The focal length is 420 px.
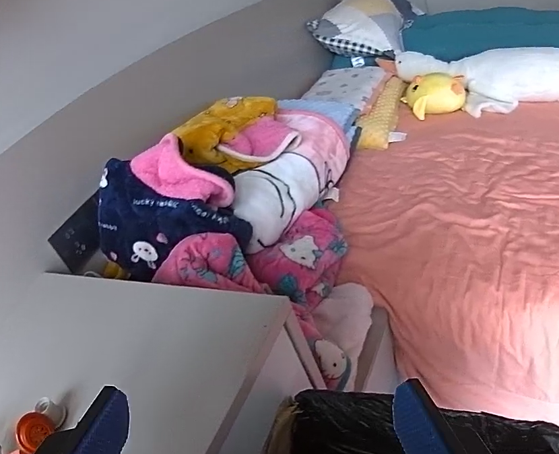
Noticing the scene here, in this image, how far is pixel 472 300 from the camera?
69.5 centimetres

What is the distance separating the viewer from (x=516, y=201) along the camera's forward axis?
2.741 feet

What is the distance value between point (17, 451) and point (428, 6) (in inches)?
113.52

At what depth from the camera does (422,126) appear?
1.218 m

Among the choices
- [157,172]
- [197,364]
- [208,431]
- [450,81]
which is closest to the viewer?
[208,431]

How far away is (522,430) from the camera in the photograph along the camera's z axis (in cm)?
29.1

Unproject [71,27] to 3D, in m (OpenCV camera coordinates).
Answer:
(-0.407, -0.417, 0.687)

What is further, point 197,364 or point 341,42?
point 341,42

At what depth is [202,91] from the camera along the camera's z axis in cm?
104.7

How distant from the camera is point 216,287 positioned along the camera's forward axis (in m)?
0.568

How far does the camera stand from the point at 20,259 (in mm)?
613

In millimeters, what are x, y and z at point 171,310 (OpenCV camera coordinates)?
(-122, 93, 449)

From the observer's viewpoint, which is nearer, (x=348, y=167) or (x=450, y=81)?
(x=348, y=167)

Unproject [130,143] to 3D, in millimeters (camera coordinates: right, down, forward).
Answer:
(-315, -185, 838)

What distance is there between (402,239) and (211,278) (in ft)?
1.457

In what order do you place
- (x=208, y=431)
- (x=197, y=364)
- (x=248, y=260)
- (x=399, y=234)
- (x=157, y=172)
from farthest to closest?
1. (x=399, y=234)
2. (x=248, y=260)
3. (x=157, y=172)
4. (x=197, y=364)
5. (x=208, y=431)

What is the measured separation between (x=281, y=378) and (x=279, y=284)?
0.984 feet

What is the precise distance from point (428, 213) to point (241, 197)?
42.4 centimetres

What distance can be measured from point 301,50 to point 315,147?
0.818 metres

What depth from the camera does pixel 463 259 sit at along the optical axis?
2.484 ft

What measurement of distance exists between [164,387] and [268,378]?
10.1cm

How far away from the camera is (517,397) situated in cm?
70.1

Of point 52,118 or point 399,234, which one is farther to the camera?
point 399,234
